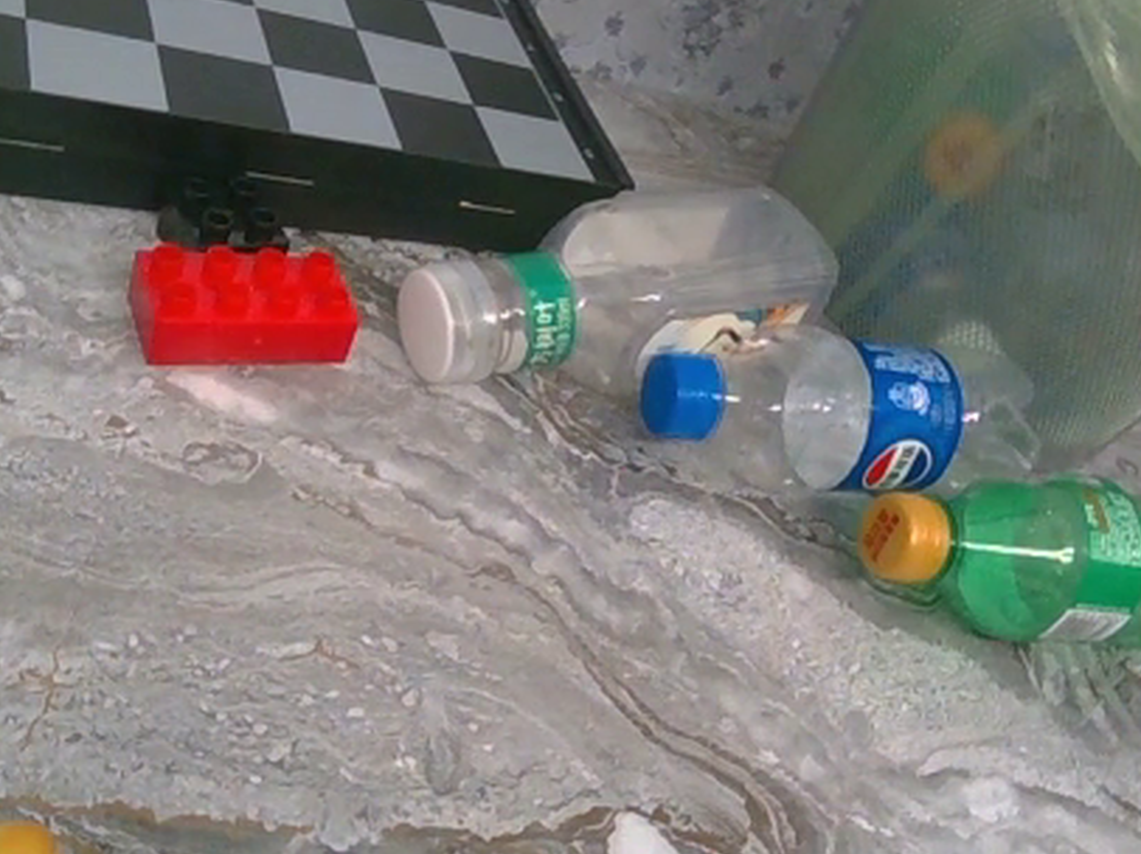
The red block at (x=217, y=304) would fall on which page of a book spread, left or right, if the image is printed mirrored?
Right.
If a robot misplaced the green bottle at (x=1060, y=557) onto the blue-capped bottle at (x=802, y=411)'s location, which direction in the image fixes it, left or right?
Right.
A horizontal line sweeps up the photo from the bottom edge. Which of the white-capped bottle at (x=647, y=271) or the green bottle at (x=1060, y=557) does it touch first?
The green bottle.
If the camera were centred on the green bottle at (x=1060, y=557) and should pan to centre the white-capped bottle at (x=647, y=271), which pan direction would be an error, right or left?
Right.
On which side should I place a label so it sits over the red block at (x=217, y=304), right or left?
Left.
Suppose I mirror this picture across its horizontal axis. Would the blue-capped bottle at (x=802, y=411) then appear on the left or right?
Right.
